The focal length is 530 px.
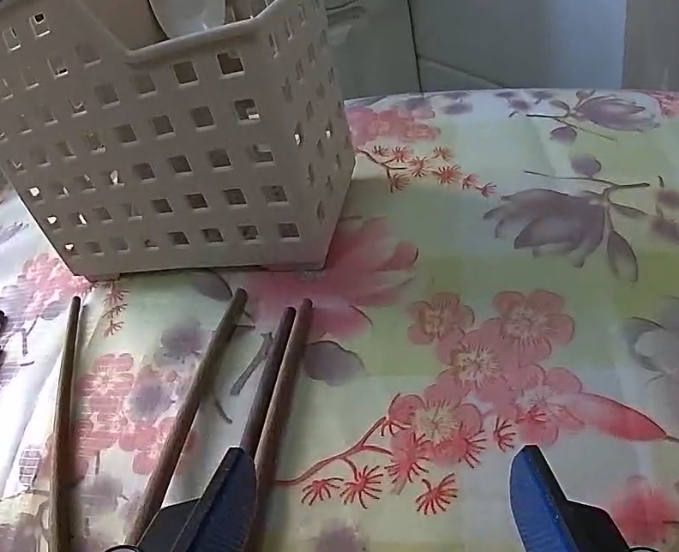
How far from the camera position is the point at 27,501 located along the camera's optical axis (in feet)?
0.546

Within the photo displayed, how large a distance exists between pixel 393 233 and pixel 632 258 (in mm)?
101

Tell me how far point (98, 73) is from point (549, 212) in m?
0.190

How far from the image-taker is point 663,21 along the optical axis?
0.391m

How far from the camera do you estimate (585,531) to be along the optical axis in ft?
0.254

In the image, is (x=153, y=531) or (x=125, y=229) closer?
(x=153, y=531)

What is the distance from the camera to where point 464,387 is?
0.165m

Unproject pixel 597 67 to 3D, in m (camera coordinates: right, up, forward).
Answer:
(0.236, 0.203, 0.427)

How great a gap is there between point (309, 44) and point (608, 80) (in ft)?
1.186

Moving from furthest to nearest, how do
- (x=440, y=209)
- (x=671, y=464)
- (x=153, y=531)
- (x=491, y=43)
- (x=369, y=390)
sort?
(x=491, y=43) > (x=440, y=209) > (x=369, y=390) > (x=671, y=464) > (x=153, y=531)

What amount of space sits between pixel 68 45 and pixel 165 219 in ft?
0.277

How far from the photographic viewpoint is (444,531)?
0.432 feet

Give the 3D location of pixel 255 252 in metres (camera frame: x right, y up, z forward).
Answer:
(-0.035, 0.010, 0.217)

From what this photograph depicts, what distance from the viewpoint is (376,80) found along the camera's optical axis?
66.1 centimetres

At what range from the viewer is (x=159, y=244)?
0.225 meters

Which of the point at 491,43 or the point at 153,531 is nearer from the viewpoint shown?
the point at 153,531

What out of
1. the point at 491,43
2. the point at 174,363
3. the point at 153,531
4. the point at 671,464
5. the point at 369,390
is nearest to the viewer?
the point at 153,531

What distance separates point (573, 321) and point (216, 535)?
140 mm

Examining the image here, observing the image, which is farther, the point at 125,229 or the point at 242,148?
the point at 125,229

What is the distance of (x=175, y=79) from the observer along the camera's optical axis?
0.163 metres

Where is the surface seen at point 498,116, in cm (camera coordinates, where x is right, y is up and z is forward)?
(9.0, 9.4, 28.8)

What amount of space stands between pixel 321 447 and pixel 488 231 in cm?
11.6

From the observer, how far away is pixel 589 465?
13.4 cm
